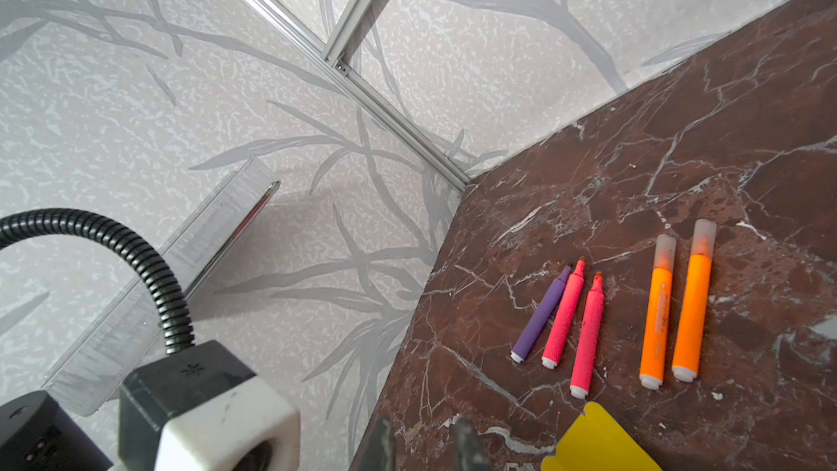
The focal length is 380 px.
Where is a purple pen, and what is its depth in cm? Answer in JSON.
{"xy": [552, 297], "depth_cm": 42.6}
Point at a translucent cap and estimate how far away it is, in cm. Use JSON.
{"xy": [705, 227], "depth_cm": 32.7}
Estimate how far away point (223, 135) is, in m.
0.664
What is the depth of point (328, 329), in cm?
67.8
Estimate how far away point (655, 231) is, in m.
0.380
